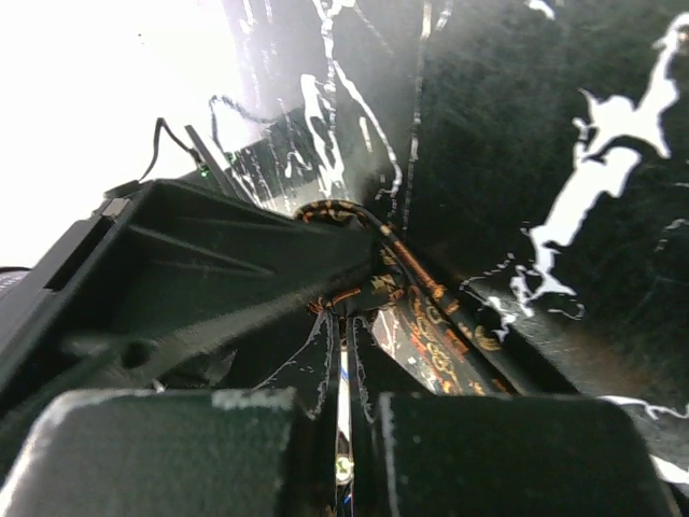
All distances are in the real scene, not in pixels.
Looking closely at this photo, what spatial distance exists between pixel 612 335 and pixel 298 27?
4.76 inches

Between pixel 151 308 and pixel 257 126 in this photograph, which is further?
pixel 257 126

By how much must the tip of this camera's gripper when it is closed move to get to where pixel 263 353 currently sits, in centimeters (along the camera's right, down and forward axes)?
(-3.0, 1.5, 0.8)

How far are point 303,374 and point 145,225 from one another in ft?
0.284

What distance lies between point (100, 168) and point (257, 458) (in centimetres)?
85.9

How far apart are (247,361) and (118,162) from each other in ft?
2.438

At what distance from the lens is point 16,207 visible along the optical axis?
2.315ft

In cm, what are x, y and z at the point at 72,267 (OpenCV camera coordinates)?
(-9.0, 0.1, 13.5)

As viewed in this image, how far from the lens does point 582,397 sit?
0.112 ft

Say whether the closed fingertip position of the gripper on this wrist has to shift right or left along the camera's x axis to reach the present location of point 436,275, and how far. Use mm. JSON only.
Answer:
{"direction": "right", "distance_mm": 29}

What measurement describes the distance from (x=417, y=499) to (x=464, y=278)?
9.3 centimetres

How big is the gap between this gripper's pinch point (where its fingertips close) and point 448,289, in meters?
0.040

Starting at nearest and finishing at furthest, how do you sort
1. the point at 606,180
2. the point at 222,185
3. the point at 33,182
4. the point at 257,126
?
the point at 606,180, the point at 257,126, the point at 222,185, the point at 33,182

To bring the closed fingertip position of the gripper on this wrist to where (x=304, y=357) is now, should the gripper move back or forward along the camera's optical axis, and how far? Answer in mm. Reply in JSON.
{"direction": "back", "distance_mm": 50}

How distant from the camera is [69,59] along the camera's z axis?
23.99 inches

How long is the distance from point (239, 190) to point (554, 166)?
402 mm

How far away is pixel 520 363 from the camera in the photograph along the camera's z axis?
0.111 meters

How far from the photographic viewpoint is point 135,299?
5.30 inches

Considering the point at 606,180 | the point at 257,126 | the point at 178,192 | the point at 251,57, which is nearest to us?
the point at 606,180

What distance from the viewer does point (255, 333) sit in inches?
6.37

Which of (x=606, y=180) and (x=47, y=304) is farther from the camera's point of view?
(x=47, y=304)

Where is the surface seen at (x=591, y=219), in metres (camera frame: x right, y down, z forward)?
(0.040, -0.007, 0.069)

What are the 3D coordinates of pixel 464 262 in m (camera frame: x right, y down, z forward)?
(0.031, 0.000, 0.113)

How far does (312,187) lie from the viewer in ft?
0.667

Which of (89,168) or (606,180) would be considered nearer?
(606,180)

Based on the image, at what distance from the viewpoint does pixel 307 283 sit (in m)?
0.134

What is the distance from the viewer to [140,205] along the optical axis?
14.0 centimetres
